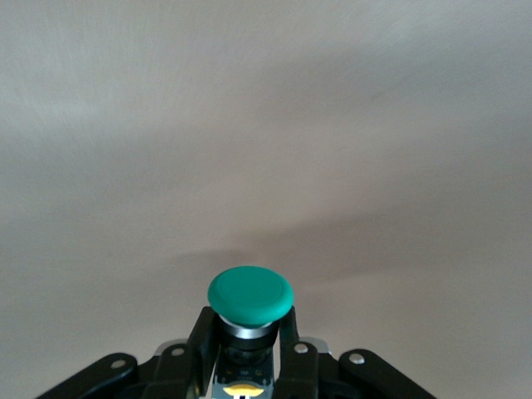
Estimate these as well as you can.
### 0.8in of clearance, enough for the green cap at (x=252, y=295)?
no

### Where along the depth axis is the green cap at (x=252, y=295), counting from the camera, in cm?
13.7cm

